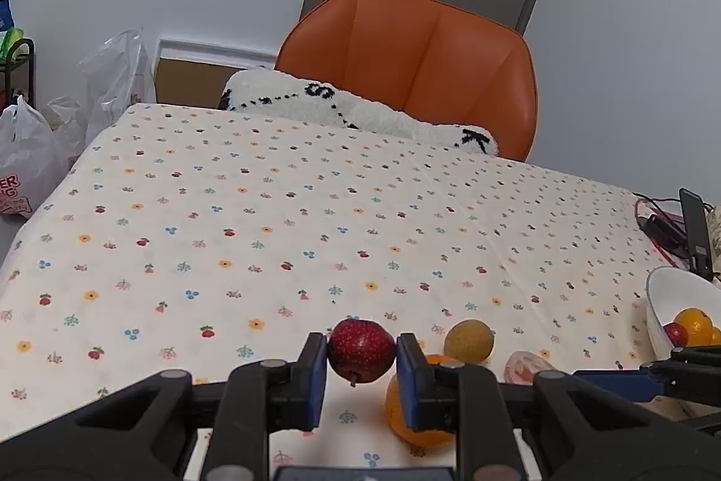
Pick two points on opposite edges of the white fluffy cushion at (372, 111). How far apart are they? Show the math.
Physical size ≈ 46.3 cm
Edges: (225, 86), (489, 131)
Apparent size = √((489 − 225)² + (131 − 86)²) = 268 px
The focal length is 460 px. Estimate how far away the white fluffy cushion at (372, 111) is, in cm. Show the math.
Depth = focal length × physical size / apparent size = 460 × 46.3 / 268 = 79.5 cm
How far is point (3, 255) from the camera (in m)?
1.07
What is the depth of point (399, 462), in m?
0.18
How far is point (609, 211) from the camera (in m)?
0.53
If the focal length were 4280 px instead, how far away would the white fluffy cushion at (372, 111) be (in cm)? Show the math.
Depth = focal length × physical size / apparent size = 4280 × 46.3 / 268 = 739.4 cm
